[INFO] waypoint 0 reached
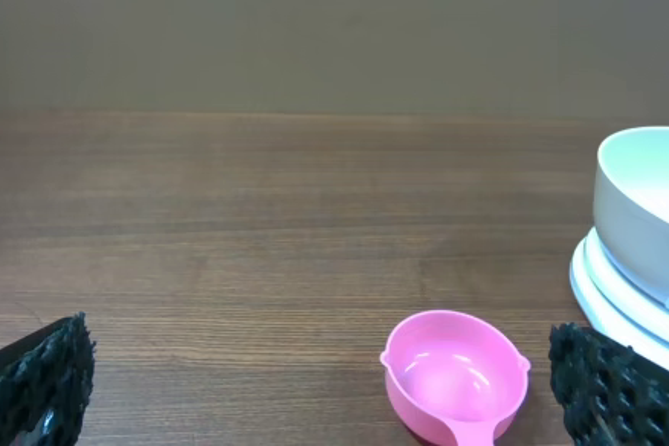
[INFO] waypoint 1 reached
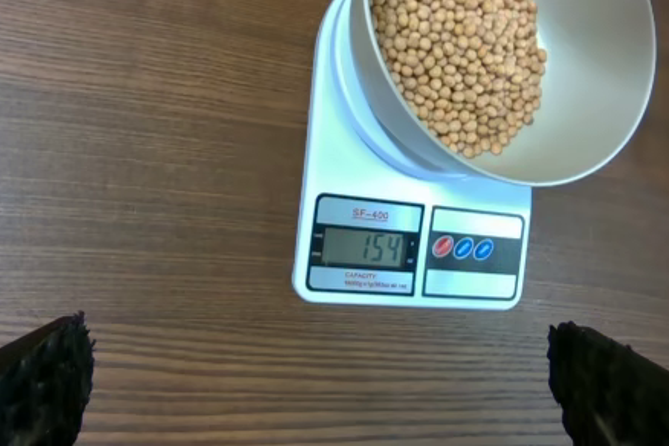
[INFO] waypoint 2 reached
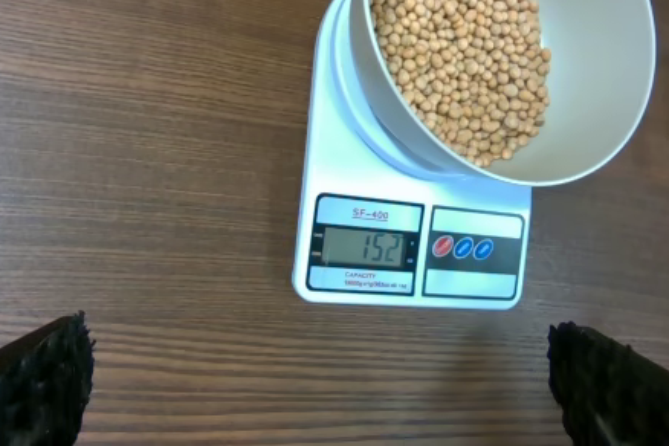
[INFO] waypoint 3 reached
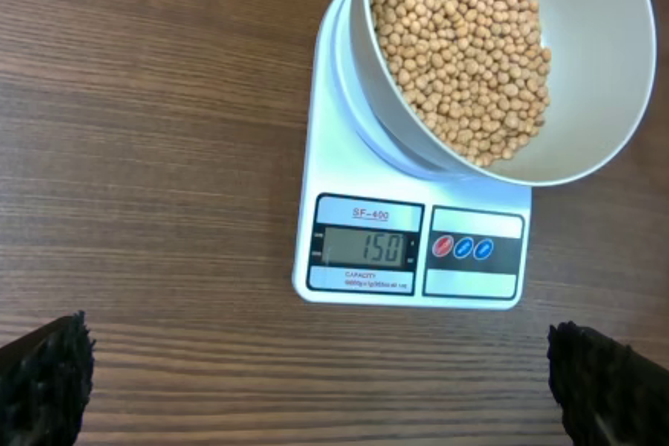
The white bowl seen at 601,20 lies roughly 0.271 m from the fingertips.
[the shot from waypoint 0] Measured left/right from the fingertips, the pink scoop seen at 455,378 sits 0.070 m right.
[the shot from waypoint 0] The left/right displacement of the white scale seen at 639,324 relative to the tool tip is 0.184 m right.
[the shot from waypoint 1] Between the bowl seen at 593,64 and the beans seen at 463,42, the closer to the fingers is the beans.
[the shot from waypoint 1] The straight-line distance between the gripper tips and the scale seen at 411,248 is 0.207 m.
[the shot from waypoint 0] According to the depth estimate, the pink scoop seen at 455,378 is 0.284 m from the camera.
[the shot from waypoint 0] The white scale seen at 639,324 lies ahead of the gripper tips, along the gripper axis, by 0.155 m.
